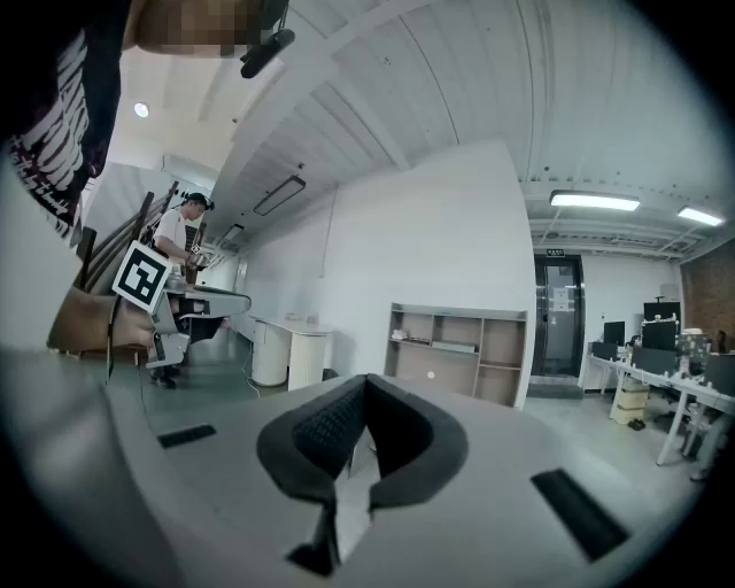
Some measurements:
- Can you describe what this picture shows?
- It is a wide fisheye view of a white-walled office or workshop, with dark gripper fingers in front, a person standing on the left, a low shelf unit by the wall and desks with monitors on the right.
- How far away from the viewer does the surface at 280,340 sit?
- 1.71 meters
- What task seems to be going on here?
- Testing or setting up a hand-held gripper
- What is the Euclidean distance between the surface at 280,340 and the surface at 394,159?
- 2.16 meters
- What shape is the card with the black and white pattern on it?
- The card is square.
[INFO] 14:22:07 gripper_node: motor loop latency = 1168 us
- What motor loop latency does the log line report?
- The log line reports a motor loop latency of 1168 us.
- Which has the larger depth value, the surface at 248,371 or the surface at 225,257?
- the surface at 225,257
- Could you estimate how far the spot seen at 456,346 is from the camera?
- 0.93 meters
